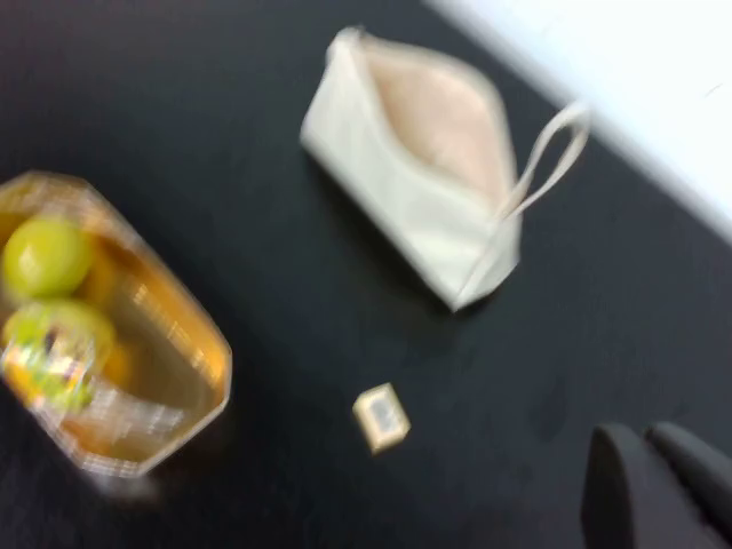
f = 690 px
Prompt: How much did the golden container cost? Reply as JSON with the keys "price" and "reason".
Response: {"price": null, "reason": "The price can't be told from the photo."}

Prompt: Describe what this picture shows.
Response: A blurry view of a dark surface holding an open cream fabric pouch with a loop, a small pale block, and a golden container with round green items inside, with dark gripper fingers at the lower right.

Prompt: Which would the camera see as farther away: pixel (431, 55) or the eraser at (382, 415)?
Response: Looks like pixel (431, 55).

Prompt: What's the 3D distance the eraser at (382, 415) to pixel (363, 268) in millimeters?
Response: Estimated: 113 millimeters.

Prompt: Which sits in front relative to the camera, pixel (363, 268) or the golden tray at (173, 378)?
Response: Should be the golden tray at (173, 378).

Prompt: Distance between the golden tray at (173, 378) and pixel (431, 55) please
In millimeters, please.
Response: 377 millimeters or so.

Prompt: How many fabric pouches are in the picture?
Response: Just one

